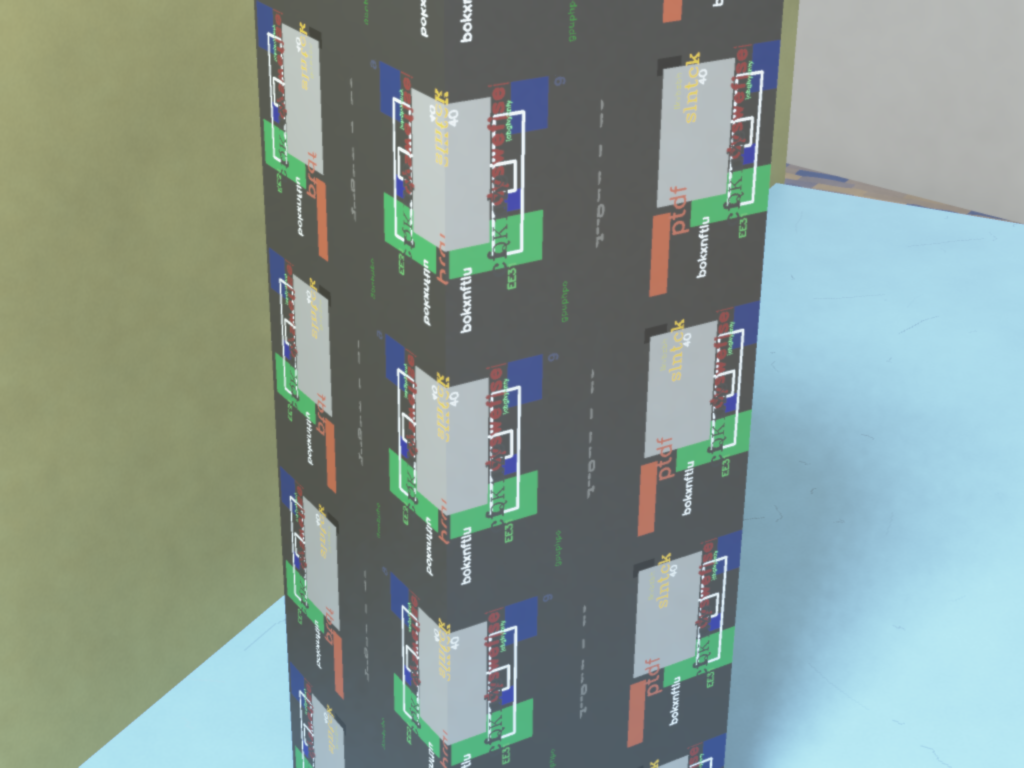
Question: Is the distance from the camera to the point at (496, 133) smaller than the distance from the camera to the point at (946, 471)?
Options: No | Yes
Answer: Yes

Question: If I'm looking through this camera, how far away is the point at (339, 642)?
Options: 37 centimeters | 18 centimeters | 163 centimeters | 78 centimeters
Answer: 37 centimeters

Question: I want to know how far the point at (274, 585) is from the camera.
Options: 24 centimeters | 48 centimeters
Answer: 48 centimeters

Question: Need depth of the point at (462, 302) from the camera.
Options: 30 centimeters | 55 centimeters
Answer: 30 centimeters

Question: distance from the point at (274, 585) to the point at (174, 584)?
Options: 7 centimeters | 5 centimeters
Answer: 5 centimeters

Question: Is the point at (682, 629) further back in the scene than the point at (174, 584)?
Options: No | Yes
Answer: No

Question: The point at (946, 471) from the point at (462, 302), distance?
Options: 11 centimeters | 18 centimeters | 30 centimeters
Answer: 30 centimeters

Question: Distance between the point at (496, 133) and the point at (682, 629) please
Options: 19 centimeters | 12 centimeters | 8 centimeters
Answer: 12 centimeters

